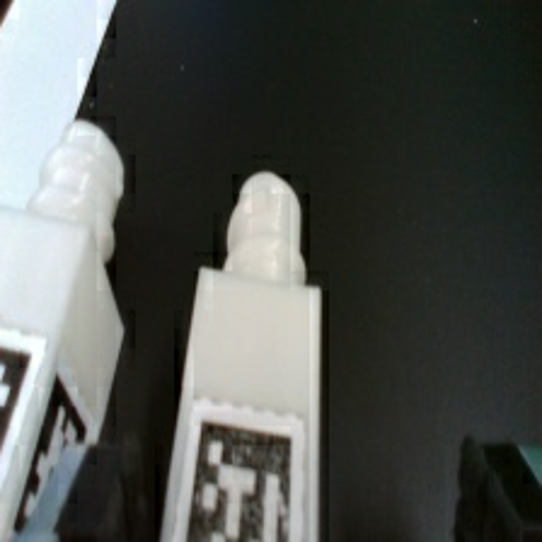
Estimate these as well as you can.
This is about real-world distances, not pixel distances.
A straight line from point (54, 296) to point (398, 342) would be 9.8 cm long.
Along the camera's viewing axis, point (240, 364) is 8.5 cm out.
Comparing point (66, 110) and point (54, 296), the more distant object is point (66, 110).
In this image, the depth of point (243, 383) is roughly 8.4 cm.
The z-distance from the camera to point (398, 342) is 12.4 cm.
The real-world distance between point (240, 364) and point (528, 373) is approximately 9.6 cm.
